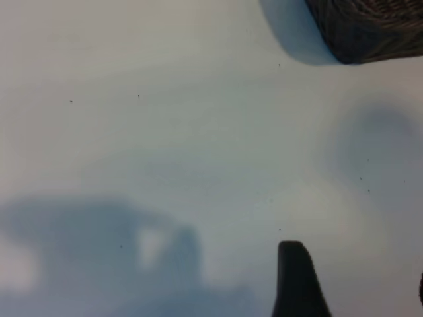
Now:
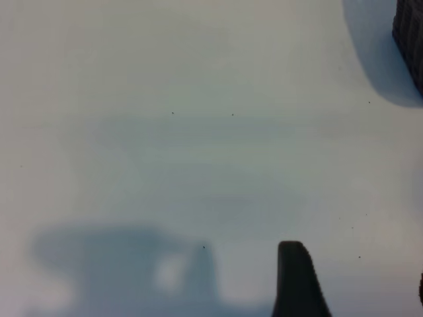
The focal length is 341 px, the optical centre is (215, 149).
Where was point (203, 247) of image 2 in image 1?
[122, 246]
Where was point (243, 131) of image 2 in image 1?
[153, 113]
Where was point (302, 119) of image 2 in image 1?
[214, 91]
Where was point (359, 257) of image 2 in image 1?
[281, 225]
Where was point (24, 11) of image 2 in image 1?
out of view
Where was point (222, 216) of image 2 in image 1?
[139, 209]
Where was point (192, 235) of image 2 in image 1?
[109, 235]
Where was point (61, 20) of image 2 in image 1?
out of view
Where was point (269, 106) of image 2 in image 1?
[179, 81]
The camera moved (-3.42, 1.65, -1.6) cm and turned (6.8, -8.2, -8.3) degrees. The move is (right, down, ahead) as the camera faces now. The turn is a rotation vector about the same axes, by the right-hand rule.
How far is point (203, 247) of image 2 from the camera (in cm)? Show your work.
In image 1: (122, 246)
Lens distortion: small
With the camera's turn undone = (122, 246) rotated by (-6.8, 8.2, 8.3) degrees = (154, 276)
Parallax in x = 154 - 203 = -49 px
Pixels from centre = 154 - 215 = -61 px
Depth = (focal length * move right - pixels from centre * move ahead) / parallax = (341 * (-3.42) - (-61) * (-1.6)) / (-49) = (-1166.22 - 97.6) / (-49) = -1263.82 / (-49) = 25.8 cm
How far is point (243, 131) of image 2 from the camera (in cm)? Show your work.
In image 1: (153, 113)
Lens distortion: small
With the camera's turn undone = (153, 113) rotated by (-6.8, 8.2, 8.3) degrees = (205, 149)
Parallax in x = 205 - 243 = -38 px
Pixels from centre = 205 - 215 = -10 px
Depth = (focal length * move right - pixels from centre * move ahead) / parallax = (341 * (-3.42) - (-10) * (-1.6)) / (-38) = (-1166.22 - 16) / (-38) = -1182.22 / (-38) = 31.1 cm
